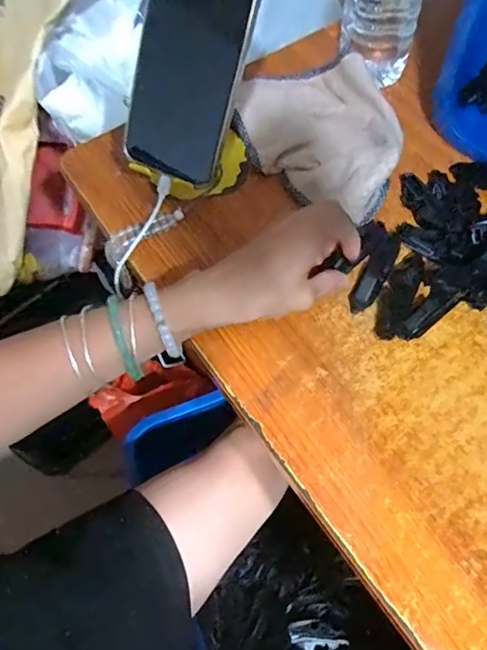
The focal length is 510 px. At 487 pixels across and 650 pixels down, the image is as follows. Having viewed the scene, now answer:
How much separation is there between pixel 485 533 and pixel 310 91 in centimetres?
42.1

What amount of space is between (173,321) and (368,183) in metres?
0.203

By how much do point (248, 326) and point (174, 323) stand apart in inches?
2.67

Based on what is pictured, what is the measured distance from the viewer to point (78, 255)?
0.740 meters

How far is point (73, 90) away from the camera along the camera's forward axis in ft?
1.765

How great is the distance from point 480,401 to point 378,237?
6.22 inches

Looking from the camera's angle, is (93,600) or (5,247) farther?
(5,247)

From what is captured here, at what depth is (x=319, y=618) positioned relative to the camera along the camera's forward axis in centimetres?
67.2

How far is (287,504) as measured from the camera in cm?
74.0

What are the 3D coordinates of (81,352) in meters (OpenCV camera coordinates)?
(-0.106, 0.018, 0.346)

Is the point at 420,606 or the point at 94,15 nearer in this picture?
the point at 420,606

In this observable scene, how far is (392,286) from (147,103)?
0.240m

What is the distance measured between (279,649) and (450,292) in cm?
54.6

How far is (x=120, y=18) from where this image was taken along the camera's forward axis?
31.84 inches

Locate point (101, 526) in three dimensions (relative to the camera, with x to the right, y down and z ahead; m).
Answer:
(-0.132, 0.190, 0.488)

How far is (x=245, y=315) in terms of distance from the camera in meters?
0.353

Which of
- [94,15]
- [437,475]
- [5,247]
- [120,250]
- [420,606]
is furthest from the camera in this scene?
[94,15]

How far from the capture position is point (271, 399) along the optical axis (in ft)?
1.222

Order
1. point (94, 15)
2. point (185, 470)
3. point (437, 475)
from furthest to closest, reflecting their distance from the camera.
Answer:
1. point (94, 15)
2. point (185, 470)
3. point (437, 475)

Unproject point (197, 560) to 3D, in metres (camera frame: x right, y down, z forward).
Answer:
(-0.043, 0.227, 0.492)

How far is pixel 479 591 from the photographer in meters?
0.307

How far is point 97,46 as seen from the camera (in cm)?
76.2

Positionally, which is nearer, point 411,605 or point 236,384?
point 411,605
